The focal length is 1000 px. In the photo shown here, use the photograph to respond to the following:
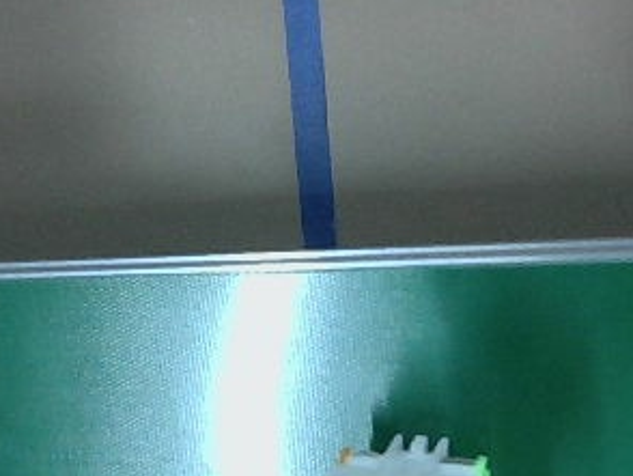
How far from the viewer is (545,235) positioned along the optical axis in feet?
0.872

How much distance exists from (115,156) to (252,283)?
0.313ft

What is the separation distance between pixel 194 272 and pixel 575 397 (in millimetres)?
87

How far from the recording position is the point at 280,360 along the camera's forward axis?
22.1 centimetres

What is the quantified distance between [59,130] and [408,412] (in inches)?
5.77

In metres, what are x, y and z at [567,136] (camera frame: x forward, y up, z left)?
(0.260, 0.027, -0.066)

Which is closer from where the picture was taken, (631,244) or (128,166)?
(631,244)

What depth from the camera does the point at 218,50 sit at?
28.4 centimetres

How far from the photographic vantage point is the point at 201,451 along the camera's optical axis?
0.230 metres

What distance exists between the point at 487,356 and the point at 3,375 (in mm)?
116

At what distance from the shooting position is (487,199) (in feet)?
0.881

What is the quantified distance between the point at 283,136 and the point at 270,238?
0.029 metres

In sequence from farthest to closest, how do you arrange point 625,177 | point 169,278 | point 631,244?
point 625,177, point 169,278, point 631,244

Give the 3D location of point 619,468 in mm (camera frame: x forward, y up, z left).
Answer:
(203, -48, -63)

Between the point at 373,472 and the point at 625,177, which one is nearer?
the point at 373,472

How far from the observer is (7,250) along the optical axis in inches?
12.30

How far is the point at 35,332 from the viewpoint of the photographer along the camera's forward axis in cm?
23.7

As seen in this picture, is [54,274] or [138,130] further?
[138,130]

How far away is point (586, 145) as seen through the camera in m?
0.259

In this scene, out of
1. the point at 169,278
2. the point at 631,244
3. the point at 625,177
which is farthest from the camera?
the point at 625,177

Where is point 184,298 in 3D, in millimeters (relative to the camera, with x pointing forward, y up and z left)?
(225, -14, 30)

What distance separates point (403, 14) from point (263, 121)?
1.93 inches

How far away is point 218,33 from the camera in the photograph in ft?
0.929
